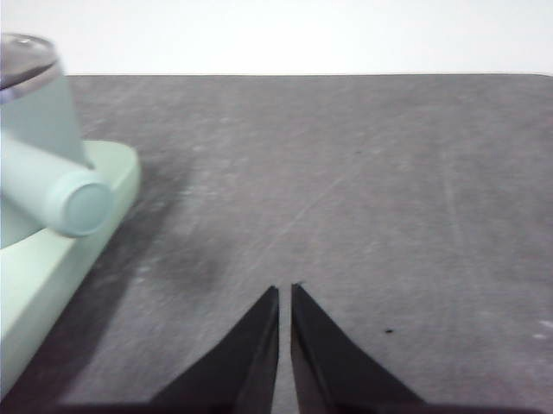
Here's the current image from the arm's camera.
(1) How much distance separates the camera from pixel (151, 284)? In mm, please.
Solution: I'd say 279 mm.
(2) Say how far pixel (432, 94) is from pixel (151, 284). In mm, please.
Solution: Best guess: 496 mm.
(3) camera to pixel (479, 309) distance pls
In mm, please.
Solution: Depth: 256 mm.
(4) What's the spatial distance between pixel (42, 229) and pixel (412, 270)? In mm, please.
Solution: Somewhere around 250 mm.
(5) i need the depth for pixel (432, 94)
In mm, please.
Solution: Depth: 587 mm.
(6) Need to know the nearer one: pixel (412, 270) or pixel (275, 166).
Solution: Pixel (412, 270) is nearer.
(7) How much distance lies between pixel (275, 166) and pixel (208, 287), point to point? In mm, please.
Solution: About 178 mm, straight-line.
